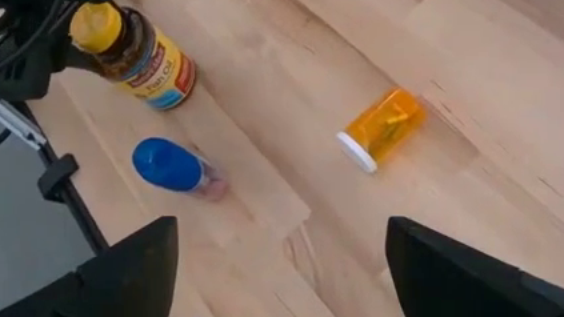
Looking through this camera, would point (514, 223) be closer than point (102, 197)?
Yes

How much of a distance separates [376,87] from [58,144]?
394mm

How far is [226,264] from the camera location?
0.421m

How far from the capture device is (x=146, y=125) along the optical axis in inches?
19.40

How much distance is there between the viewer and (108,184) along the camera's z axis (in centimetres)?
48.9

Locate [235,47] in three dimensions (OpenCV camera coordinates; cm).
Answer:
(-5.3, -12.4, 48.0)

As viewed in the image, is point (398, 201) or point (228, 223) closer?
point (398, 201)

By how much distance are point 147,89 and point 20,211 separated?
1594 millimetres

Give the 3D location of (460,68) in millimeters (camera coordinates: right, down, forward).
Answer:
(157, -80, 399)

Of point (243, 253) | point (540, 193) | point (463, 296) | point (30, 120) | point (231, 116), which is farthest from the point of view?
point (30, 120)

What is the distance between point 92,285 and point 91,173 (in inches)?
18.81

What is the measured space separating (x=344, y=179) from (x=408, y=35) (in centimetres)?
15.0

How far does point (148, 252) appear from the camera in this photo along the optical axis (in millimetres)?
81

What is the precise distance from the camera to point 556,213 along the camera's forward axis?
0.349 metres

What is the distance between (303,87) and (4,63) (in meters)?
0.266

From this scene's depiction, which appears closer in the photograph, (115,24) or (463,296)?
(463,296)

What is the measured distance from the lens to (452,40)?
0.407m

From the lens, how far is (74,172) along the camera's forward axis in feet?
1.663

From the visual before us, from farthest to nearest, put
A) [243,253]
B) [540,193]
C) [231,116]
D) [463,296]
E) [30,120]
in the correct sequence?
[30,120]
[231,116]
[243,253]
[540,193]
[463,296]

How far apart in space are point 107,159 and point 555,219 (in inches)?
17.52

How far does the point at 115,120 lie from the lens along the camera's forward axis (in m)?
0.509

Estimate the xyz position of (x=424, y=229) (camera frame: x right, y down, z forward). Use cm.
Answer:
(3.1, 1.6, 9.9)

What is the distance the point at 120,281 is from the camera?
0.069 metres
